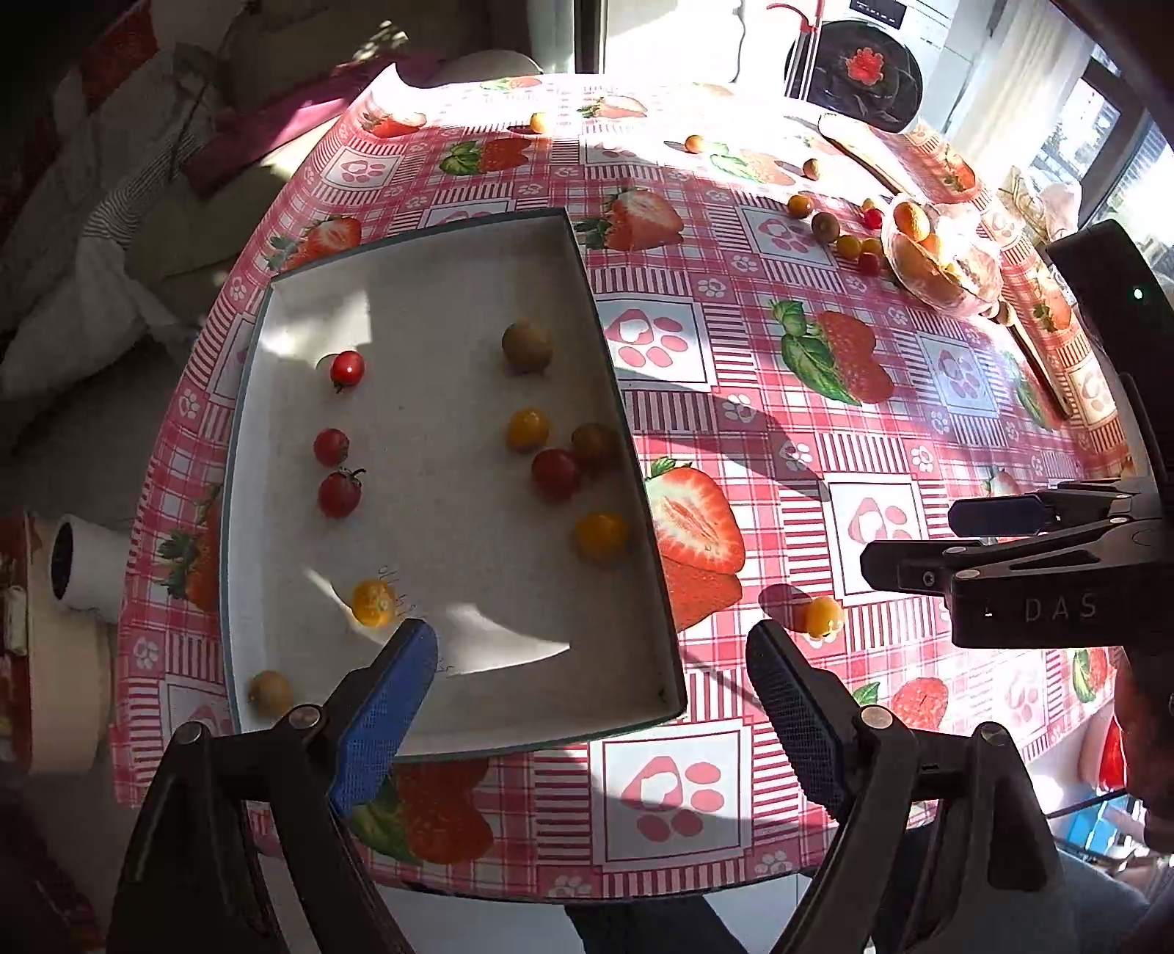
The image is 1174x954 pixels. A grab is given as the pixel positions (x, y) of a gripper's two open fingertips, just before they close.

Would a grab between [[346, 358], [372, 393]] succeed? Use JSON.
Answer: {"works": true}

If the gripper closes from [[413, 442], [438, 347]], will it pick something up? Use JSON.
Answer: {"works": false, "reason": "misses"}

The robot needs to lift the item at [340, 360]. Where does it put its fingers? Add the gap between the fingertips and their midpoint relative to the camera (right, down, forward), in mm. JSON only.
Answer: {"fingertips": [[327, 382], [381, 376]], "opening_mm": 39, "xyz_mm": [-141, -72, 235]}

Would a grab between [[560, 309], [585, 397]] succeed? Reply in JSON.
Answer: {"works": false, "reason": "misses"}

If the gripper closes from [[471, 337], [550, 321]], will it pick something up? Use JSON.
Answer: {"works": false, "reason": "slips"}

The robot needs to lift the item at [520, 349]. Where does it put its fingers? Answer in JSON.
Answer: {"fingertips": [[486, 364], [570, 350]]}

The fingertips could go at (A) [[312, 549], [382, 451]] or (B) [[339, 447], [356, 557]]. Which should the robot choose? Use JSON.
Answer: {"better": "A", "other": "blocked"}

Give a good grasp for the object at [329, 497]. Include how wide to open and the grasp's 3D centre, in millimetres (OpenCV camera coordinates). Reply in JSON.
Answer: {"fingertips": [[323, 536], [371, 464]], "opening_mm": 46, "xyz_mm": [-127, 0, 212]}

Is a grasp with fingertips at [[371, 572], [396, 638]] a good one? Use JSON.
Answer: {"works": true}

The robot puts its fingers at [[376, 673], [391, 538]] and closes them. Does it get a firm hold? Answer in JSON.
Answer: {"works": true}

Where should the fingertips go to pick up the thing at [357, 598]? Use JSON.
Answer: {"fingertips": [[372, 646], [390, 562]]}

